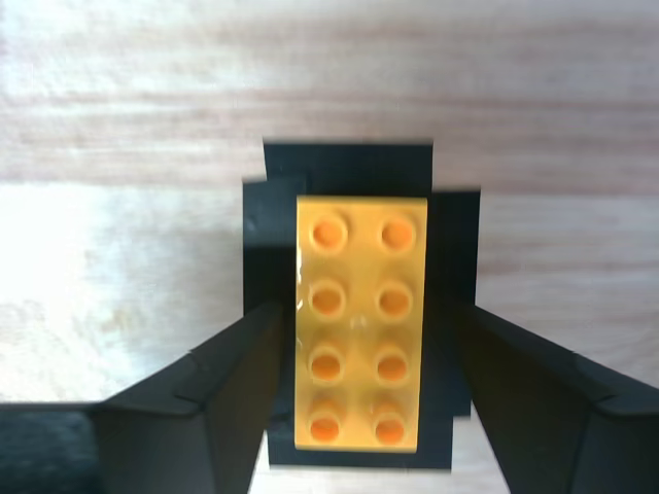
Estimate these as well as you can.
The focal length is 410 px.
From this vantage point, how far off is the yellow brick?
10.1 centimetres
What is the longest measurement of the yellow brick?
6.4 centimetres
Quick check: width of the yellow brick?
3.1 centimetres
